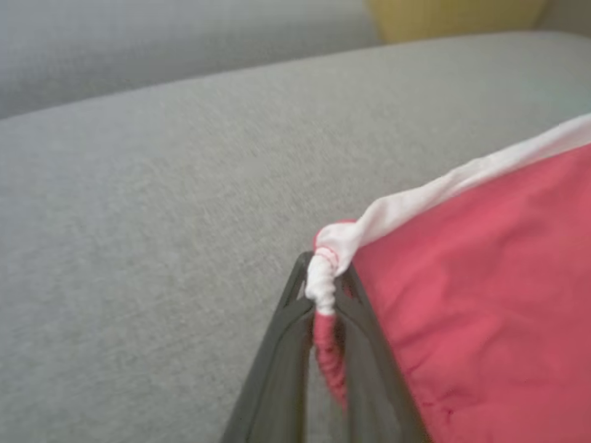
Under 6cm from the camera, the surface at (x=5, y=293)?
no
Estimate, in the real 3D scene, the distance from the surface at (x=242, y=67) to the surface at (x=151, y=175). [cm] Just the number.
27.7
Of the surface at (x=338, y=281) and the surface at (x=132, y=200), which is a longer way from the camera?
surface at (x=132, y=200)
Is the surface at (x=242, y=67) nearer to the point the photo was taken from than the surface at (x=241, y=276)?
no
